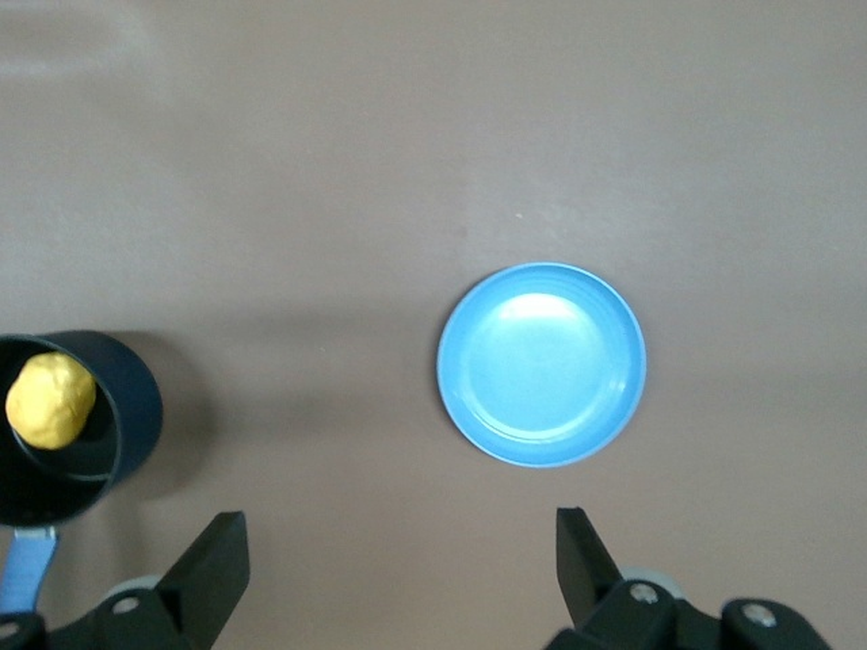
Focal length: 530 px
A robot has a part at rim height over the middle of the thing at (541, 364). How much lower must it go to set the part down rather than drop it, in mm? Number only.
15

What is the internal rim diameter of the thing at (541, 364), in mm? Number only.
185

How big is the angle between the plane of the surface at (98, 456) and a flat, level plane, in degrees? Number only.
3

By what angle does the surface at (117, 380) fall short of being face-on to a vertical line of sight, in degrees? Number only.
86

